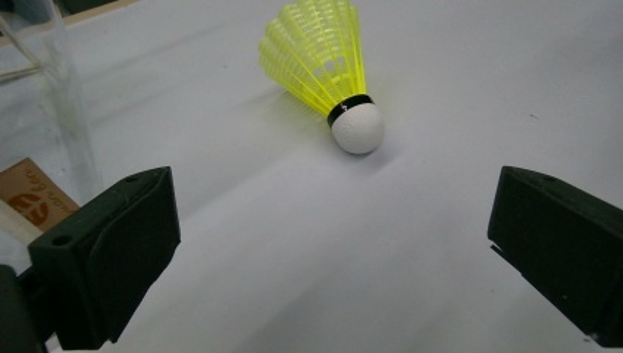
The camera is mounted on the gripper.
Pick the nearer of the spot at pixel [371, 40] and the spot at pixel [378, 247].
spot at pixel [378, 247]
How far does the spot at pixel [250, 183] lie from the point of view of this shot (inches)? A rough figure will do. Just the number.
6
How far is it from the spot at pixel [287, 158] over to the spot at pixel [541, 30] (inches)? A rough figure will do. Just the number.
9
Is it the spot at pixel [279, 284] or the spot at pixel [541, 30] that's closer to the camera?
spot at pixel [279, 284]
Is the distance from the camera to the spot at pixel [287, 158] smaller than the distance from the camera to the spot at pixel [224, 86]? Answer yes or no.
Yes
How much is the distance from the spot at pixel [224, 86] to the spot at pixel [378, 247] (inches)? A rough figure will do. Just the number.
6
